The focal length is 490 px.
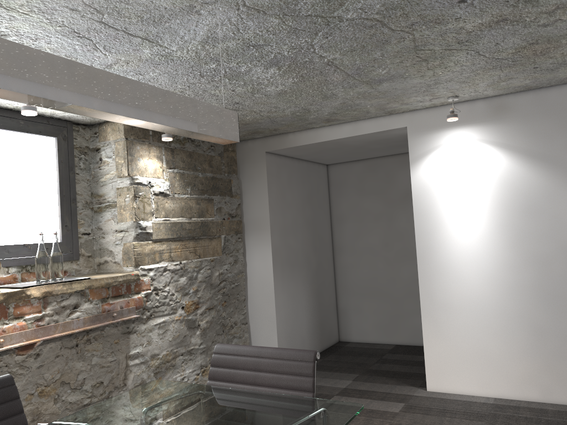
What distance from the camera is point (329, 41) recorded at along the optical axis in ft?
7.48

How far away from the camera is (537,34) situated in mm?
2364

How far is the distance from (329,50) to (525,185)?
6.15 ft

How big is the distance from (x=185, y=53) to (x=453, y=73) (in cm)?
157

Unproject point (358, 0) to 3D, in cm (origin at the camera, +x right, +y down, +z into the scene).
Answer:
(29, -81, 188)

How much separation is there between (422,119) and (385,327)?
249cm

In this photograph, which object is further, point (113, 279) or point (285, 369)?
point (113, 279)

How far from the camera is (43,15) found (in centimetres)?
184

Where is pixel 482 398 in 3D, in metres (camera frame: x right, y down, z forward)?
(1.42, 1.33, 3.50)

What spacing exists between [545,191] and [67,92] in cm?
317

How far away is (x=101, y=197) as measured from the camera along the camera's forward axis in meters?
3.52

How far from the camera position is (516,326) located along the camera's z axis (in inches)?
135

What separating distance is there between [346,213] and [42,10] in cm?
411

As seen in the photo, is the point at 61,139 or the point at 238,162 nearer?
the point at 61,139

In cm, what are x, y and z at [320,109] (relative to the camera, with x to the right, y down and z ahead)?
(27, -75, 357)

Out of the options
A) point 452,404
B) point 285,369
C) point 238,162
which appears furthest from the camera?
point 238,162

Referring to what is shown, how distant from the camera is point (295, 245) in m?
4.82

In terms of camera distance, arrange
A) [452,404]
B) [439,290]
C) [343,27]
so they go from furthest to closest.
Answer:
[439,290]
[452,404]
[343,27]

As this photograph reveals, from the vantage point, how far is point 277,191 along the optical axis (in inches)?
181

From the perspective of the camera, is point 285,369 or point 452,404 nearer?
point 285,369

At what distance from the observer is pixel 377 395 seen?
3702 millimetres

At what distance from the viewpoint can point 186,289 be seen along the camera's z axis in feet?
12.4

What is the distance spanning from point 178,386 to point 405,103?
8.39 feet
